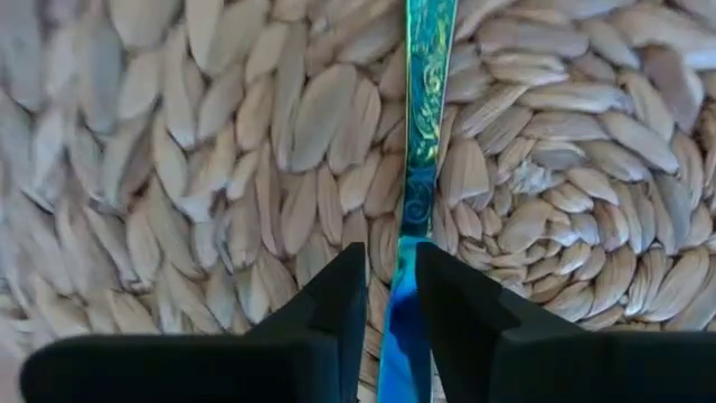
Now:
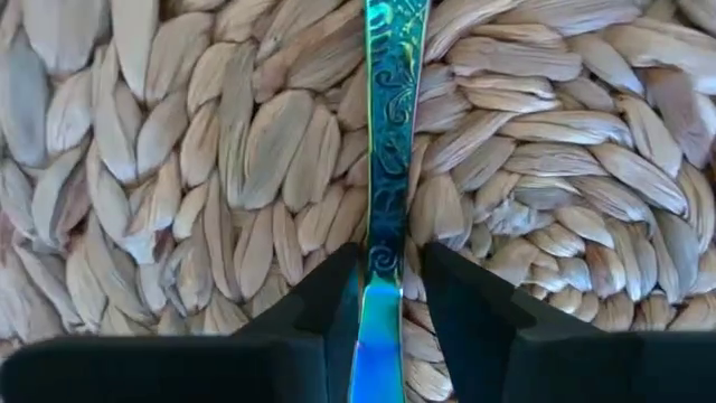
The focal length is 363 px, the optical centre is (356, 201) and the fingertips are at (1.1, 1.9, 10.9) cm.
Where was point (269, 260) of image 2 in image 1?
[312, 219]
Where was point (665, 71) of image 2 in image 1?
[658, 48]
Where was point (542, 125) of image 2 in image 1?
[554, 96]
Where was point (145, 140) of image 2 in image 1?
[207, 109]
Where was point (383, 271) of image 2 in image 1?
[416, 223]
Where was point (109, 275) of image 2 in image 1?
[166, 234]
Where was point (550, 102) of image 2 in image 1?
[562, 76]
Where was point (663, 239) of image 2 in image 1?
[661, 196]
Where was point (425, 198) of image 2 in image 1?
[454, 161]
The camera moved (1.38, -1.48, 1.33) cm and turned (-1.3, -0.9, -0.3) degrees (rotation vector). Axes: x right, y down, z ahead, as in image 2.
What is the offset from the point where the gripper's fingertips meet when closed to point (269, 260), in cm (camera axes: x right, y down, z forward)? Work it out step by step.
Match in image 1: (312, 219)
Lens distortion: small
Corrected for the turn = (312, 219) rotated by (1.3, 0.9, 0.3) degrees = (318, 211)
Disparity in x = 318 - 269 = 49 px
Pixels from centre = 318 - 356 = -38 px
Depth = (focal length * move right - pixels from centre * move ahead) / disparity = (363 * 1.38 - (-38) * 1.33) / 49 = (500.94 - (-50.54)) / 49 = 551.48 / 49 = 11.3 cm
Right of the camera = (x - centre x) * depth / focal length = (269 - 356) * 11.3 / 363 = -2.7 cm
Down from the camera = (y - centre y) * depth / focal length = (260 - 201) * 11.3 / 363 = 1.8 cm
From the fingertips = (right, down, depth) - fingertips = (-2.7, 1.8, 11.3) - (1.1, 1.9, 10.9) = (-3.8, -0.1, 0.4) cm
Between the fingers? maybe
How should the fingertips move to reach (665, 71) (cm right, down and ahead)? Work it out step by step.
Match in image 1: (658, 48)
Lens distortion: small
Corrected for the turn = (658, 48) rotated by (1.3, 0.9, 0.3) degrees = (672, 38)
Disparity in y = 38 - 71 = -33 px
Pixels from centre = 38 - 201 = -163 px
Depth = (focal length * move down - pixels from centre * move ahead) / disparity = (363 * (-1.48) - (-163) * 1.33) / (-33) = (-537.24 - (-216.79)) / (-33) = -320.45 / (-33) = 9.7 cm
Right of the camera = (x - centre x) * depth / focal length = (665 - 356) * 9.7 / 363 = 8.3 cm
Down from the camera = (y - centre y) * depth / focal length = (71 - 201) * 9.7 / 363 = -3.5 cm
From the fingertips = (right, down, depth) - fingertips = (8.3, -3.5, 9.7) - (1.1, 1.9, 10.9) = (7.2, -5.4, -1.2) cm
Between the fingers? no
